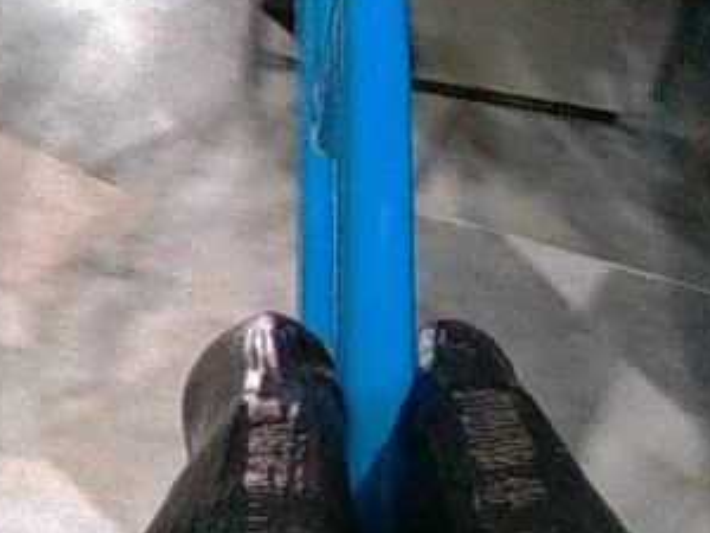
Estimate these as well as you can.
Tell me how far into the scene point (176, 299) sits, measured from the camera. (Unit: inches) Around 40 in.
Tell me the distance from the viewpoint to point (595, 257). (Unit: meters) Looks like 1.19 m.
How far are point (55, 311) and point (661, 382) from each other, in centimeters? My estimate is 66 cm.
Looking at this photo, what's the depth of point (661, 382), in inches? It's about 42 in away.
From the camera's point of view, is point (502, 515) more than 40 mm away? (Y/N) Y
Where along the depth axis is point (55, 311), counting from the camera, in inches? Roughly 39 in.
